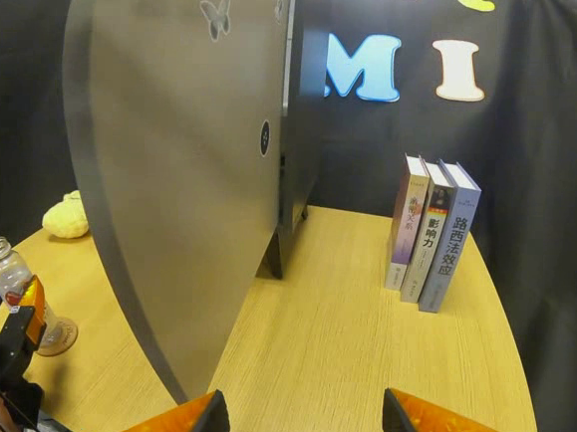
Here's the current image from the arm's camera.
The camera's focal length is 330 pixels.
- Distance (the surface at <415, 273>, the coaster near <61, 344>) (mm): 574
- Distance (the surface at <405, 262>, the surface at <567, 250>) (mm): 568
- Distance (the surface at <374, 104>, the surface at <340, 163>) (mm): 233
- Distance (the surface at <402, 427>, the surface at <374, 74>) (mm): 982
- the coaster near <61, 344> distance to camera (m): 0.354
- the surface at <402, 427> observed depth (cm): 9.3
